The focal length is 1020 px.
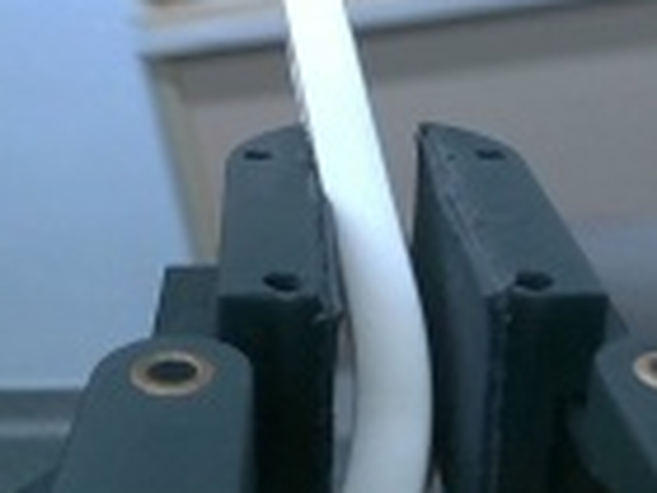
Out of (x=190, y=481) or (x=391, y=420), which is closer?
(x=190, y=481)

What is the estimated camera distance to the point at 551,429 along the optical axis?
0.080 m

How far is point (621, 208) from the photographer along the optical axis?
1.480 m

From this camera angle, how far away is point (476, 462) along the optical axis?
0.082m

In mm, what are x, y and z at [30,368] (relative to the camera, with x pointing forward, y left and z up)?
(1835, 535, -217)

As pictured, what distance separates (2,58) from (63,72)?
10.7 centimetres

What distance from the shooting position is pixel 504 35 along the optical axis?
55.58 inches

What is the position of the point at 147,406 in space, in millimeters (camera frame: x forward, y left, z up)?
(68, 12, -10)

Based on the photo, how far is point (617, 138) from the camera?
1435 millimetres

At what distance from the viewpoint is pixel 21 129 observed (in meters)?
1.641

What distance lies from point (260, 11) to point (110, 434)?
1.465 m

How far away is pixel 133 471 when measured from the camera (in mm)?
63

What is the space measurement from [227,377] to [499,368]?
0.069ft

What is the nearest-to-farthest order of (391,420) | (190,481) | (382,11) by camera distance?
1. (190,481)
2. (391,420)
3. (382,11)

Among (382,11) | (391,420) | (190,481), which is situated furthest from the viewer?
(382,11)

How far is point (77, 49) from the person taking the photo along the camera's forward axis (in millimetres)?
1562

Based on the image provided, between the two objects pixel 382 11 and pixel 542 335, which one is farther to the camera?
pixel 382 11

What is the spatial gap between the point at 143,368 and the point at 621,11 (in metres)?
1.387

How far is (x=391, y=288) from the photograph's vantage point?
3.73 inches

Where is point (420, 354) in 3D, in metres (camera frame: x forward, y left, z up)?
(0.092, -0.008, -0.009)

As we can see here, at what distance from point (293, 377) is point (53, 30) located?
62.15 inches

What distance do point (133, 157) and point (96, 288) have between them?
0.259 metres

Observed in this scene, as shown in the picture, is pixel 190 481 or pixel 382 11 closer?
pixel 190 481
